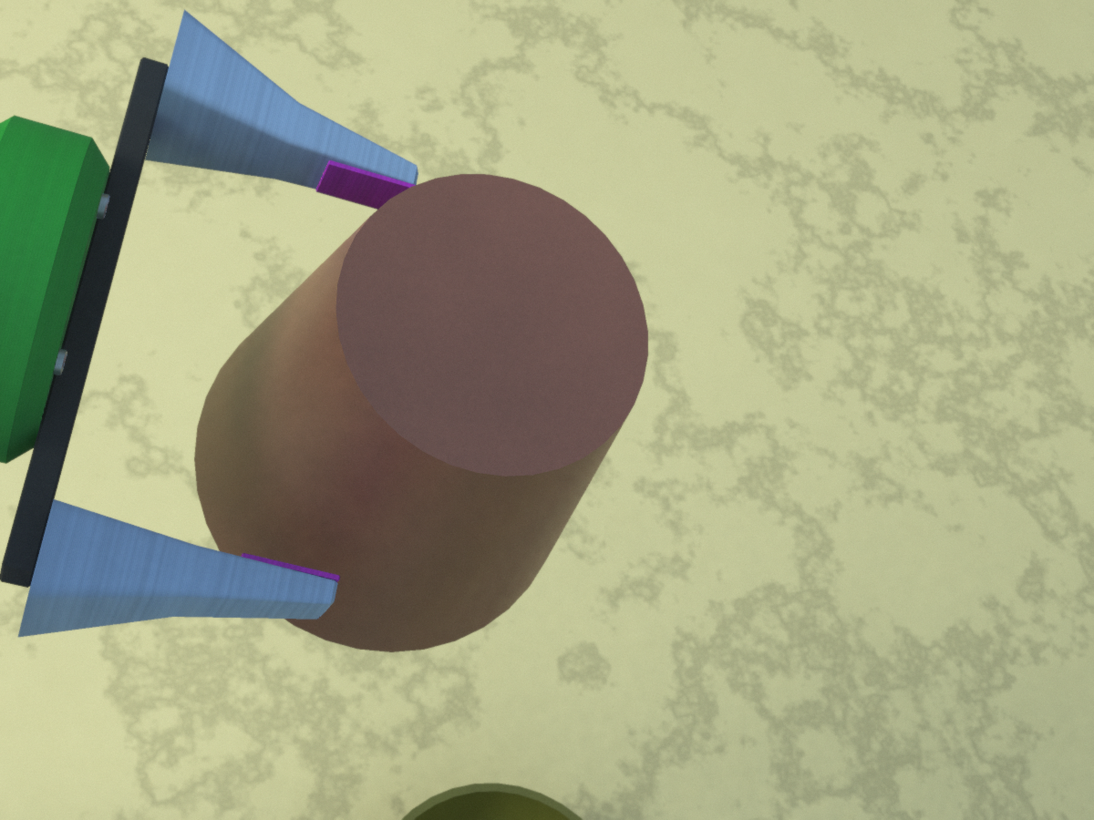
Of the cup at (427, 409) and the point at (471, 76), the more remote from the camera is the point at (471, 76).
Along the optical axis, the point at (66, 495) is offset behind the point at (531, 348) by 13.3 inches.
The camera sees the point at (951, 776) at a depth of 28.6 inches.
